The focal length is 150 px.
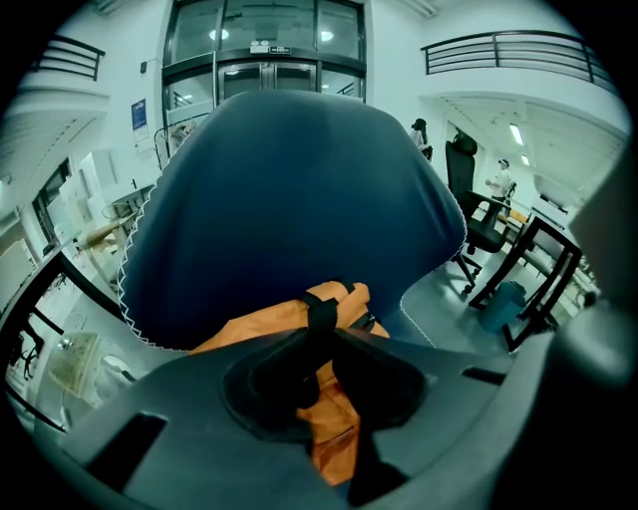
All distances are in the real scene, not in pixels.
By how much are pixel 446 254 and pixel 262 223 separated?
31.3cm

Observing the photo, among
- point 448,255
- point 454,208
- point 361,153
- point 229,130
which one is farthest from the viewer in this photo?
point 448,255

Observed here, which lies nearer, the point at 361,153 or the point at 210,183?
the point at 210,183

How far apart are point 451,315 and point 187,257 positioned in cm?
123.2

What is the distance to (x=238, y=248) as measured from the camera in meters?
0.122

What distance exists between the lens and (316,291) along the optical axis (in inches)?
5.28

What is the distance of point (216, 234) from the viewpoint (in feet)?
0.362

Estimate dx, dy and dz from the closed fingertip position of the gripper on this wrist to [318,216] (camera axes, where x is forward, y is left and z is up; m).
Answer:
(0.041, 0.007, 0.093)

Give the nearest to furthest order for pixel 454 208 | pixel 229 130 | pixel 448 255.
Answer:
pixel 229 130
pixel 454 208
pixel 448 255

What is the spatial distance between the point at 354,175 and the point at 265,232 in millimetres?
116

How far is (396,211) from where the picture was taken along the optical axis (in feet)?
0.631

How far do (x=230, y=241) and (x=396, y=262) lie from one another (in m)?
0.230

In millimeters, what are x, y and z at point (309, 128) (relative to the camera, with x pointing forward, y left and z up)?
(127, 8, 130)

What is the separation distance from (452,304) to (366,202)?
3.815 ft

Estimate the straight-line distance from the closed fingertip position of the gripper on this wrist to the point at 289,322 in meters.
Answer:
0.034

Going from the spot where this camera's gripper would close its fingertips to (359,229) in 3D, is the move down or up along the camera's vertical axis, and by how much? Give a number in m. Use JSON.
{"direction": "up", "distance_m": 0.085}

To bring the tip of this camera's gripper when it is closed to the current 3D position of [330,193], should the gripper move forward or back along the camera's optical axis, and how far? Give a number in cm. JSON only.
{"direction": "forward", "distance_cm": 4.1}

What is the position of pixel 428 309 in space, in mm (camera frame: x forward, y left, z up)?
(808, -706, -344)

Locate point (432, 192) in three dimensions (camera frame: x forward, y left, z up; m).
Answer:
(0.200, -0.186, 0.103)

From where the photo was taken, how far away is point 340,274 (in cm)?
18.3

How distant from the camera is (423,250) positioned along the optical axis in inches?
9.22

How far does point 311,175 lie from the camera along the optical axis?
139mm

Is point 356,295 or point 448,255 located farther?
point 448,255

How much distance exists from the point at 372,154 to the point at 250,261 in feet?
0.610

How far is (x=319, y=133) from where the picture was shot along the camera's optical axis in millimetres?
132

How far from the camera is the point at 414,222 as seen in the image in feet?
0.685
